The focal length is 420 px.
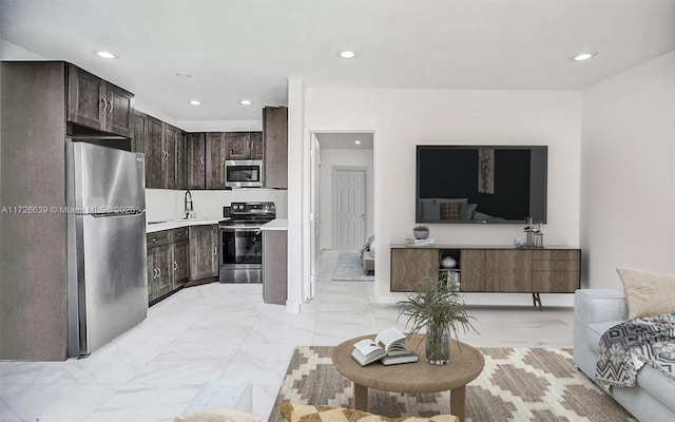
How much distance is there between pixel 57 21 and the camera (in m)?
2.93

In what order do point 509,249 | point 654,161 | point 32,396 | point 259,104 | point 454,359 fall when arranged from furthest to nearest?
point 259,104 → point 509,249 → point 654,161 → point 32,396 → point 454,359

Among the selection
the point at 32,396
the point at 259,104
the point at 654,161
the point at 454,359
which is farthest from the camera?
the point at 259,104

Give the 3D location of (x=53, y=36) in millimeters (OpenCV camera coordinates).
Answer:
(-2140, -1314, 3186)

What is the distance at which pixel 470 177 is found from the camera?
4.83 metres

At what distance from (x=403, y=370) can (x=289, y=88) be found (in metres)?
3.21

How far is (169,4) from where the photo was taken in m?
2.71

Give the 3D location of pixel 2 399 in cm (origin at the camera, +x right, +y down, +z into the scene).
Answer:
(-212, 119, 268)

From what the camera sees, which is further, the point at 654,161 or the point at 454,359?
the point at 654,161

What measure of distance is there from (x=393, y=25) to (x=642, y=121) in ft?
8.28

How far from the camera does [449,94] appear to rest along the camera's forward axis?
4859 mm

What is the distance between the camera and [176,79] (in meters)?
4.32

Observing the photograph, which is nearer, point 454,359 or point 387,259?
point 454,359

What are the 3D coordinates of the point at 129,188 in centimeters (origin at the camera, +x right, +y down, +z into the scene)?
(-188, -21, 383)

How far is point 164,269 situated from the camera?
5.07m

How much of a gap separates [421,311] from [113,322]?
9.16 ft

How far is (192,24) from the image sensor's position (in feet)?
9.86

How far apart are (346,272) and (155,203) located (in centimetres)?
304

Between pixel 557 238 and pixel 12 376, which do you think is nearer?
pixel 12 376

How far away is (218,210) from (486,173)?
13.3 feet

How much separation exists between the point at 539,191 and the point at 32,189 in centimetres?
488

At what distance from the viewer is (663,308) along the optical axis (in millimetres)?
2590

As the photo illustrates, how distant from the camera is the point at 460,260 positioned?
15.0 ft
